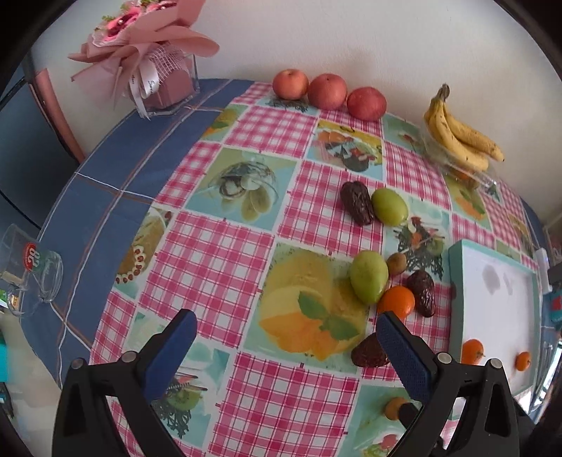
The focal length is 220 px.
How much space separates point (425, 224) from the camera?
0.817 feet

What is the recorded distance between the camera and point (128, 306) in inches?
7.25

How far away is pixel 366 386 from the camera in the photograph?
168mm

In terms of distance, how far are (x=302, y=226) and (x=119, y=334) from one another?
241 mm

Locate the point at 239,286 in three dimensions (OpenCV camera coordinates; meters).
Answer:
(-0.044, 0.038, 0.204)

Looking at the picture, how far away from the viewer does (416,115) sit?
34.6 cm

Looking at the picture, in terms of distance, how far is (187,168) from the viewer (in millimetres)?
263

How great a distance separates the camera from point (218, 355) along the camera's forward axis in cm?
17.5

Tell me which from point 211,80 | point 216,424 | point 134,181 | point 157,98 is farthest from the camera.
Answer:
point 211,80

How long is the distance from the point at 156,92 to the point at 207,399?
47.9 centimetres

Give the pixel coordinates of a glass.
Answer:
[32, 267]

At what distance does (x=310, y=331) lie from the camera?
0.190 m

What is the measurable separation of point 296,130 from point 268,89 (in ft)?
0.590

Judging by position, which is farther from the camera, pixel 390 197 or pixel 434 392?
pixel 390 197

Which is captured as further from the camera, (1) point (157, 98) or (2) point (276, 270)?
(1) point (157, 98)

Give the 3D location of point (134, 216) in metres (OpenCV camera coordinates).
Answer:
(-0.195, -0.040, 0.230)

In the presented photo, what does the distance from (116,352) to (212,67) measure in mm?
596

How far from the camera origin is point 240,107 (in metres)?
0.324

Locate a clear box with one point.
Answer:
(155, 70)
